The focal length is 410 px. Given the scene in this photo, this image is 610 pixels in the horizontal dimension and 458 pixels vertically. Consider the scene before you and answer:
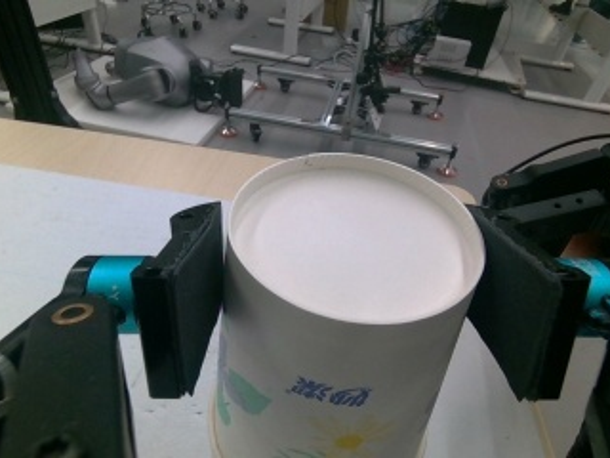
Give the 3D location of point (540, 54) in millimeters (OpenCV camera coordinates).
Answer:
(1740, -1290, 3037)

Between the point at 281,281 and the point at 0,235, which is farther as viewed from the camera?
the point at 0,235

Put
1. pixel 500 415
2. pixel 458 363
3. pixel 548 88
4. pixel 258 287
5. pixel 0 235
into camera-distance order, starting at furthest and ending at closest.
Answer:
pixel 548 88 → pixel 0 235 → pixel 458 363 → pixel 500 415 → pixel 258 287

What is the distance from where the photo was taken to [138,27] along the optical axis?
2.593 meters

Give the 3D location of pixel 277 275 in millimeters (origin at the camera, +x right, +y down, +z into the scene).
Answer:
(-5, 8, 73)

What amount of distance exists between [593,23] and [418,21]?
1064 millimetres

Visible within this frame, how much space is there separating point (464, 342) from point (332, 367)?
25.2 centimetres

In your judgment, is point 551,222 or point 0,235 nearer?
point 551,222

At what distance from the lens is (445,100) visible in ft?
7.374

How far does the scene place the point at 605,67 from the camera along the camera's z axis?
7.500 ft

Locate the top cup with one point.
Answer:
(355, 250)

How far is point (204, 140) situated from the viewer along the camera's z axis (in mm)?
1639

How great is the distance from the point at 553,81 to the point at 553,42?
0.786 meters

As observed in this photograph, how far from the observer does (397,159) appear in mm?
1727

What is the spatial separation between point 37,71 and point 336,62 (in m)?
1.794

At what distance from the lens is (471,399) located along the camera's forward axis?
25.4 cm

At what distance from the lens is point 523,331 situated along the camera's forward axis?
0.076 meters

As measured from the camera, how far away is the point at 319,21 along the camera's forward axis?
300.3cm
